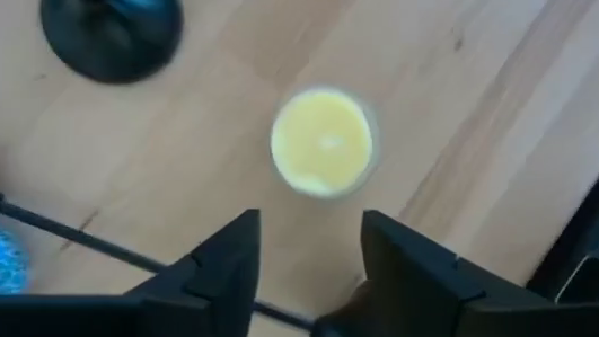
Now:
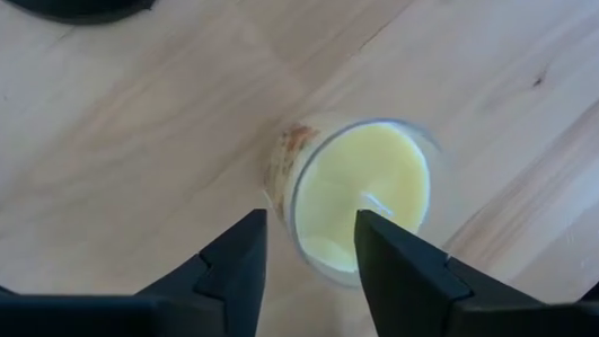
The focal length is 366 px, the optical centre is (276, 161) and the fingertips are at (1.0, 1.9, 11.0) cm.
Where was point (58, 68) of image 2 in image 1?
[123, 112]
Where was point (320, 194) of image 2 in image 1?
[292, 148]
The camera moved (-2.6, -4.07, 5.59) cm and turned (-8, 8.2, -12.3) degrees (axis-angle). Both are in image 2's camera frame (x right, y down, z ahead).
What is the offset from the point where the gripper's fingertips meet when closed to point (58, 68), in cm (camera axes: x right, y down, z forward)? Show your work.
In image 1: (123, 112)
Lens distortion: small
Corrected for the turn = (123, 112) rotated by (8, -8.2, 12.3) degrees = (72, 12)
Disparity in y = 12 − 68 = -56 px
Pixels from centre = 12 − 161 = -149 px
Depth = (focal length × move down − pixels from centre × move ahead) ÷ disparity = (366 × (-4.07) − (-149) × 5.59) ÷ (-56) = (-1489.62 − (-832.91)) ÷ (-56) = -656.71 ÷ (-56) = 11.7 cm
Right of the camera = (x − centre x) × depth ÷ focal length = (58 − 276) × 11.7 ÷ 366 = -7.0 cm
Down from the camera = (y − centre y) × depth ÷ focal length = (68 − 161) × 11.7 ÷ 366 = -3.0 cm
Offset = (right, down, depth) − fingertips = (-7.0, -3.0, 11.7) − (1.0, 1.9, 11.0) = (-8.0, -4.9, 0.7) cm
Between the fingers? no
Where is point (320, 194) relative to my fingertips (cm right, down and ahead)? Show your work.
In image 1: (292, 148)
Lens distortion: small
Corrected for the turn = (292, 148) rotated by (8, -8.2, 12.3) degrees = (248, 95)
Disparity in y = 95 − 194 = -99 px
Pixels from centre = 95 − 161 = -66 px
Depth = (focal length × move down − pixels from centre × move ahead) ÷ disparity = (366 × (-4.07) − (-66) × 5.59) ÷ (-99) = (-1489.62 − (-368.94)) ÷ (-99) = -1120.68 ÷ (-99) = 11.3 cm
Right of the camera = (x − centre x) × depth ÷ focal length = (320 − 276) × 11.3 ÷ 366 = 1.4 cm
Down from the camera = (y − centre y) × depth ÷ focal length = (194 − 161) × 11.3 ÷ 366 = 1.0 cm
Offset = (right, down, depth) − fingertips = (1.4, 1.0, 11.3) − (1.0, 1.9, 11.0) = (0.4, -0.9, 0.3) cm
Between the fingers? maybe
